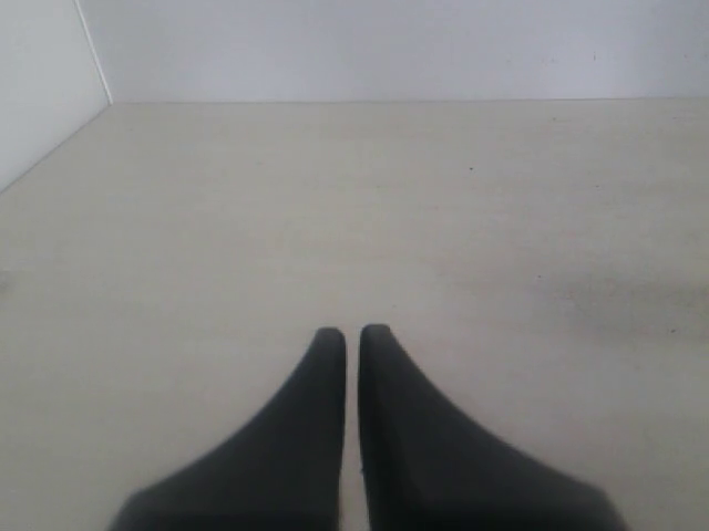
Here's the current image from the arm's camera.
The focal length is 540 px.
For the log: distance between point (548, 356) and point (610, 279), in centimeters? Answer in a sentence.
The vector from point (548, 356) to point (610, 279) has a length of 8.9 centimeters.
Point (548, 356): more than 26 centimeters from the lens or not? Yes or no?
Yes
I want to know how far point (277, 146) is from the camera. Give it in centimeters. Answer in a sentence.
Point (277, 146) appears at a camera distance of 58.3 centimeters.
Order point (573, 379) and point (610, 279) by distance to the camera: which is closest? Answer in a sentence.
Comparing point (573, 379) and point (610, 279), the smaller distance from the camera belongs to point (573, 379).
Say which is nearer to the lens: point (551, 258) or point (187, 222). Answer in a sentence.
Looking at point (551, 258) and point (187, 222), what sits nearer the lens is point (551, 258).
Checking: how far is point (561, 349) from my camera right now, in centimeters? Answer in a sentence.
The camera sees point (561, 349) at a depth of 32.7 centimeters.
